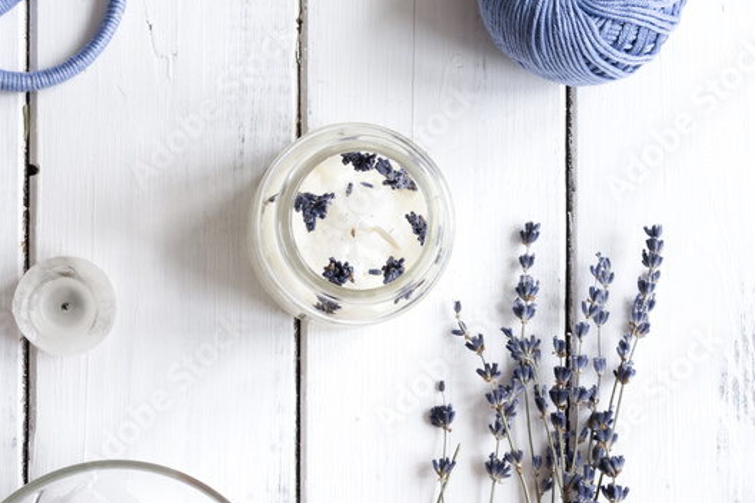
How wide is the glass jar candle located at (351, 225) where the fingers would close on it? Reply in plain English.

To fit around the glass jar candle located at (351, 225), the fingers should spread 0.073 metres.

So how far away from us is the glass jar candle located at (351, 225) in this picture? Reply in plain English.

The distance between the lens and the glass jar candle located at (351, 225) is 0.548 metres.

